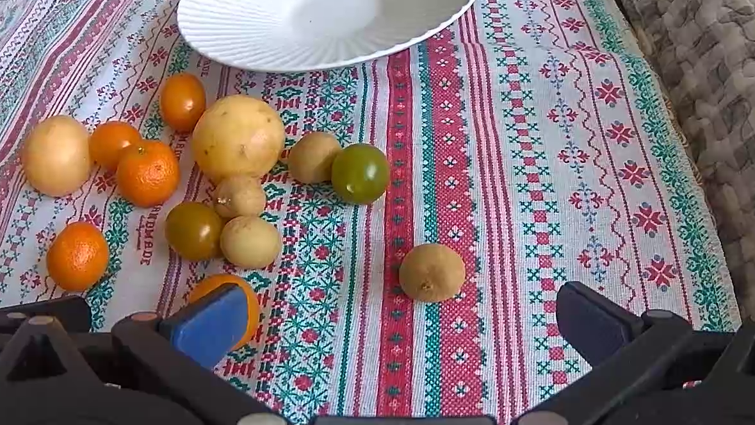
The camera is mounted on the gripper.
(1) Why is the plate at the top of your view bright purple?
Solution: It isn't purple; the plate is white.
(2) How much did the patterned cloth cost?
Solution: I can't tell what the cloth cost from a photo.
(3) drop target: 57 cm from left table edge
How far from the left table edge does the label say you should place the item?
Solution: The label says 57 cm from the left table edge.
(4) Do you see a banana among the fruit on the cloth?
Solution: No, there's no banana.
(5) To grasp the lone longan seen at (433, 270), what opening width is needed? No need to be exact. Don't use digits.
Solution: three centimetres
